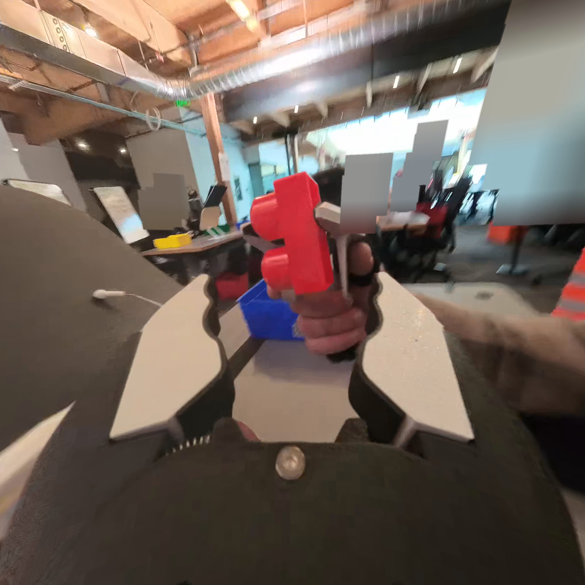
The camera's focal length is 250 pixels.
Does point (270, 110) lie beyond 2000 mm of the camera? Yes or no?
Yes.

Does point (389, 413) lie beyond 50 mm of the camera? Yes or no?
Yes.

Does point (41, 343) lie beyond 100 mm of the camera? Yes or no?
Yes.

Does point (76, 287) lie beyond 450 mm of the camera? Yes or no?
No.

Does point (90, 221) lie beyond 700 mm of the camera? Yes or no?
No.

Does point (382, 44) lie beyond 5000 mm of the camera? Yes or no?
No.

